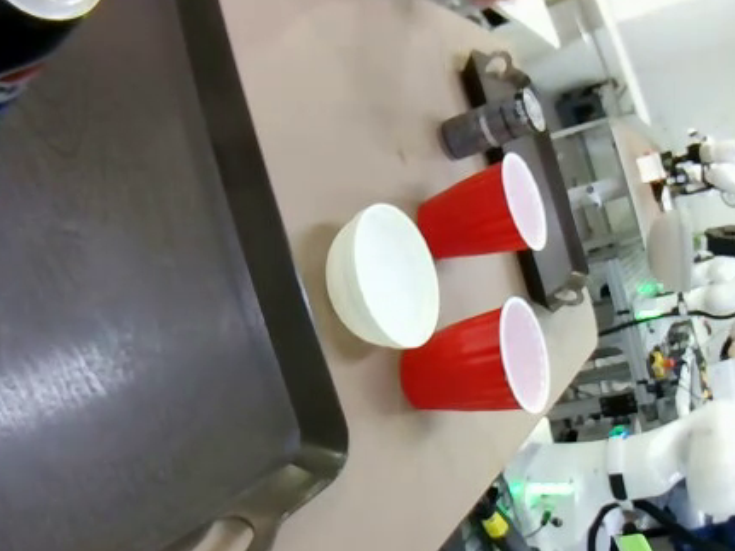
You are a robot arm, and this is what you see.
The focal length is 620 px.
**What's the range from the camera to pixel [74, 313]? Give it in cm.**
28.8 cm, roughly.

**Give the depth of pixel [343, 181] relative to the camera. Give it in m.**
It's roughly 0.527 m from the lens.

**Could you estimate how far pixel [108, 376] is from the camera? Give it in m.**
Approximately 0.296 m.

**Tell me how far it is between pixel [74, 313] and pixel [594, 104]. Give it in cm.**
approx 388.6 cm

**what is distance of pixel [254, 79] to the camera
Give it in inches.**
Looks like 18.0 in.

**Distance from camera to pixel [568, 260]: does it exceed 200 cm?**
No.

